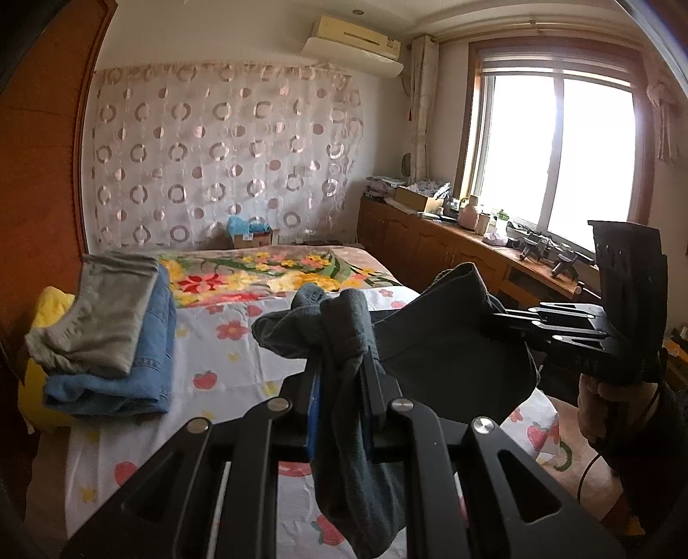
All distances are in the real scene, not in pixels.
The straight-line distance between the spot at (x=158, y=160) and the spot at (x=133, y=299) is 1.824 metres.
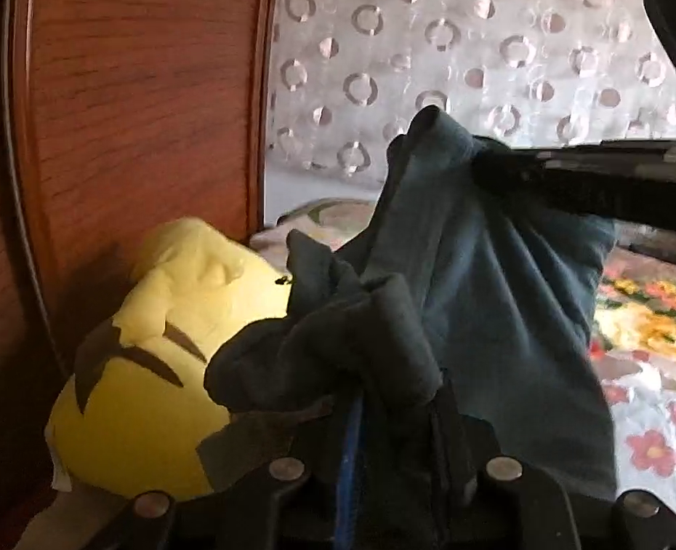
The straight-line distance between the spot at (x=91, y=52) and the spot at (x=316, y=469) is 0.633 metres.
